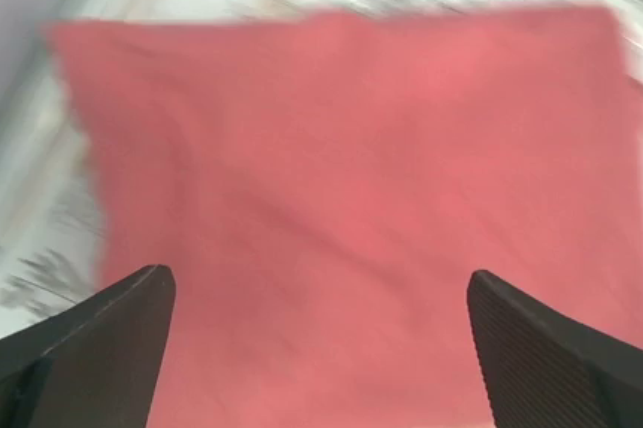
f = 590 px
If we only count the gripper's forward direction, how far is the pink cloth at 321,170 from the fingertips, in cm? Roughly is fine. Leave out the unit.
11
